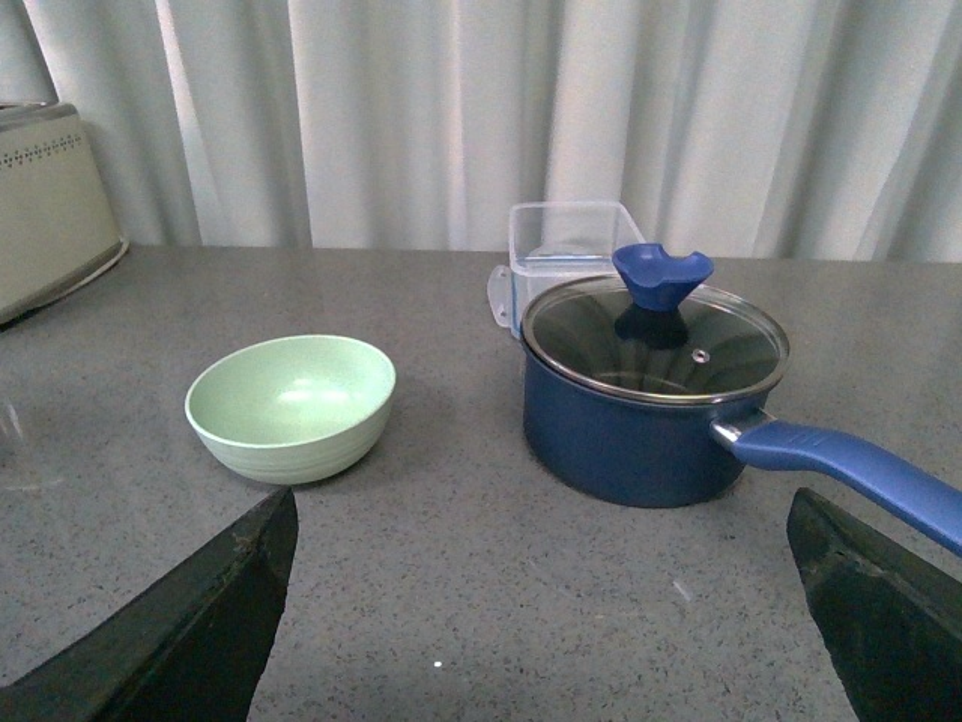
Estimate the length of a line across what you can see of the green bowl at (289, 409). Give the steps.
Physical span ≈ 12.7 cm
Edge pixels: (185, 409), (390, 409)
Span in pixels = 390 - 185 = 205 px
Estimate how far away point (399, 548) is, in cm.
34.9
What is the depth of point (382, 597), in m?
0.319
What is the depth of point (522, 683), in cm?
27.8
